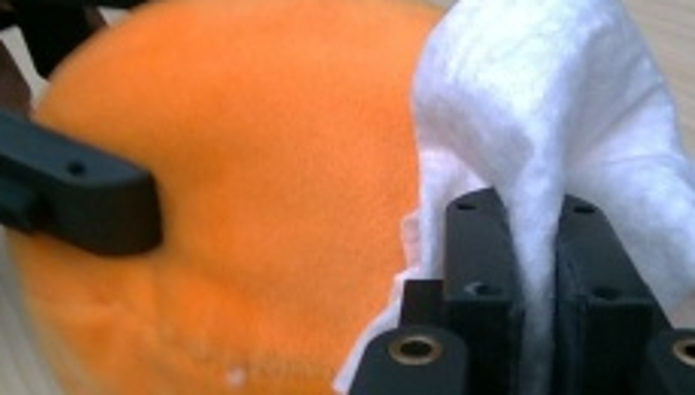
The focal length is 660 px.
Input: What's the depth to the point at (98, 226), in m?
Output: Around 0.107 metres.
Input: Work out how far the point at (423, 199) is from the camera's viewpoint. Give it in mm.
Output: Around 109 millimetres.
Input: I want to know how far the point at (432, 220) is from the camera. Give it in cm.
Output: Around 10.5 centimetres.
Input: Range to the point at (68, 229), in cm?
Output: Around 11.0 centimetres.
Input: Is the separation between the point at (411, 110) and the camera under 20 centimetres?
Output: Yes.
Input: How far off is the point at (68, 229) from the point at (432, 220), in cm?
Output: Around 5.7 centimetres.
